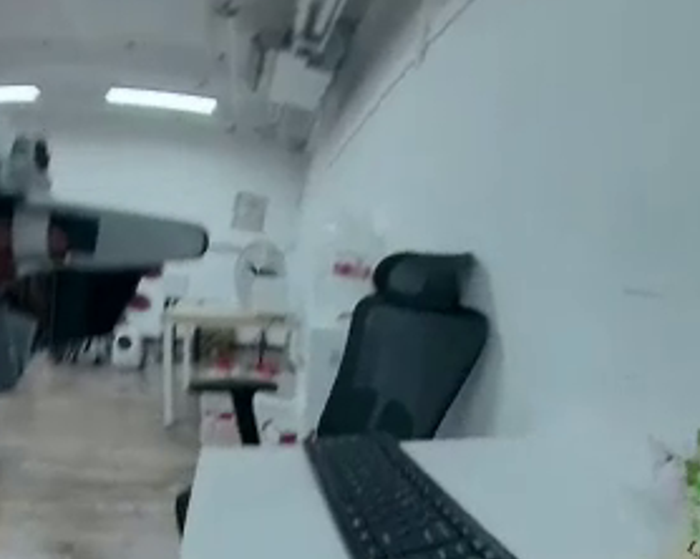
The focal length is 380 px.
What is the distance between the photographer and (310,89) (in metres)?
3.59

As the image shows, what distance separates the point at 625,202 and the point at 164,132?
611.4 cm

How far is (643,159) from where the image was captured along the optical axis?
522mm

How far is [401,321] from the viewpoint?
1.07 meters

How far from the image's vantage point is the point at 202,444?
6.905 ft

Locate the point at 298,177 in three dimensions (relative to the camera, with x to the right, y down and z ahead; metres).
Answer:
(-0.774, -1.507, 5.879)

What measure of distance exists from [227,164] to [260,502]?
19.198ft

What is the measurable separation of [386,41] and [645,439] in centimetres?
266.7

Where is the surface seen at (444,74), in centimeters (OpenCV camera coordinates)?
(32.2, -79.6, 140.8)

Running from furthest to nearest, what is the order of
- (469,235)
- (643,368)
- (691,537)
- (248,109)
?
(248,109)
(469,235)
(643,368)
(691,537)

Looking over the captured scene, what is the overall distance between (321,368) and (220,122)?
5.00m

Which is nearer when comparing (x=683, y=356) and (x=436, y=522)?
(x=436, y=522)

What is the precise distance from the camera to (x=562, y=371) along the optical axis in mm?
613

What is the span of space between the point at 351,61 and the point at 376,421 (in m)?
3.51

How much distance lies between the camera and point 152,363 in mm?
4056

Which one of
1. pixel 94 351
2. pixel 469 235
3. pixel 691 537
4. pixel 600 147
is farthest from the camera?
pixel 94 351

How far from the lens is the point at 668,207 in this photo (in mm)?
461

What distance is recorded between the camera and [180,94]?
186.59 inches

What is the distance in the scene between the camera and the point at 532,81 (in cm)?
86.4

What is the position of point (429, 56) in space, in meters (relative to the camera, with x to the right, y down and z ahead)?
(0.300, -0.987, 1.611)

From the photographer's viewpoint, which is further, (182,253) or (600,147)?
(600,147)

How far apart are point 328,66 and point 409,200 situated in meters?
2.33

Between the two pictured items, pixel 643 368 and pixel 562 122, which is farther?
pixel 562 122
